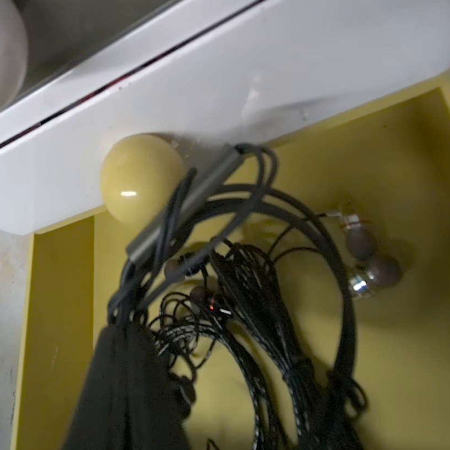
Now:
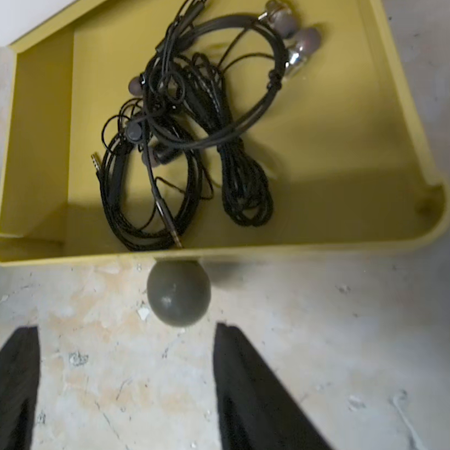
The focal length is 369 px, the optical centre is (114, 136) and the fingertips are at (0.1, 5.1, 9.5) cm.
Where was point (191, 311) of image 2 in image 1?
out of view
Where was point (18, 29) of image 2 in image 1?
[40, 223]
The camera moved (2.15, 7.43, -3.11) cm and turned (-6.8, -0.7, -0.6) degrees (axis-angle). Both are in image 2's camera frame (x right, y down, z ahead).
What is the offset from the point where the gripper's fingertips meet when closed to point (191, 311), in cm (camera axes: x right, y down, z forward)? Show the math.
Same point in image 1: out of view, so can't triangulate
Estimated depth: about 15.5 cm
Right of the camera: about 3.2 cm
Down from the camera: about 6.9 cm
From the fingertips = (right, down, depth) - fingertips = (3.2, 6.9, 15.5) - (0.1, 5.1, 9.5) = (3.1, 1.8, 6.0) cm
Would closing now pinch that exact spot? no
